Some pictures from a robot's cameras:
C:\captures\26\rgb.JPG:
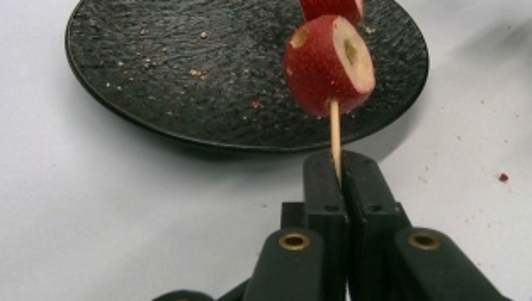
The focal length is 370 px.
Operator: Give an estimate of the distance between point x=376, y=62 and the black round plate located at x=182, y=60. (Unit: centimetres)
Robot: 11.6
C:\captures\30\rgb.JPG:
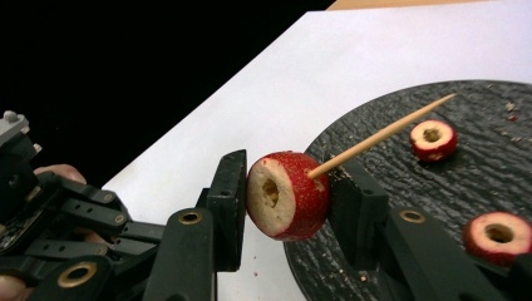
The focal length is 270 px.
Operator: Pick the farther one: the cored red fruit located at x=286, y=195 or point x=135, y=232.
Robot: point x=135, y=232
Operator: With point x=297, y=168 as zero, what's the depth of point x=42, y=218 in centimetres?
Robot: 8.6
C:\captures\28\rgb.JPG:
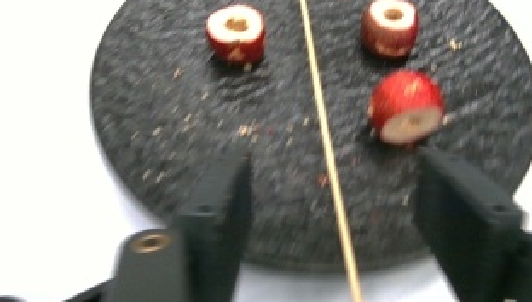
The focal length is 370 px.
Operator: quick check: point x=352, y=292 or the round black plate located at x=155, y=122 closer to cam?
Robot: point x=352, y=292
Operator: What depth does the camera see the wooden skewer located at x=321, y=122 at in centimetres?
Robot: 17.1
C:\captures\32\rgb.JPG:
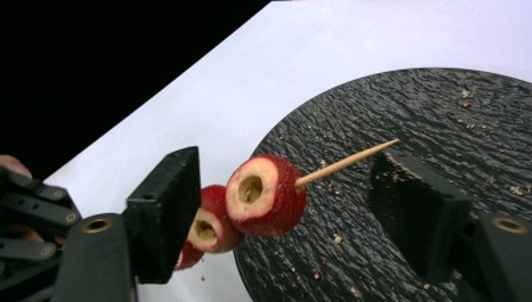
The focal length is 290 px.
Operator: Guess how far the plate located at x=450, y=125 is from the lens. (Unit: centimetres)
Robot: 18.8
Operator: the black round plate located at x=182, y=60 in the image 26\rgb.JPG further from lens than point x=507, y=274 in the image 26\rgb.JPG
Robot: yes
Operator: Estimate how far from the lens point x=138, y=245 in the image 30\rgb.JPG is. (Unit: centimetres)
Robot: 15.8
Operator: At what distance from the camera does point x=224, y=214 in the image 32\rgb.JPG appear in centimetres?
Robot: 11.3
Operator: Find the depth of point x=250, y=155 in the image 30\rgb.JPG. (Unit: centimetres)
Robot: 32.5
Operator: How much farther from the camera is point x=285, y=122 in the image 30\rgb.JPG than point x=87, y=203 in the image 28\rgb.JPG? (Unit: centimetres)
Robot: 16.9
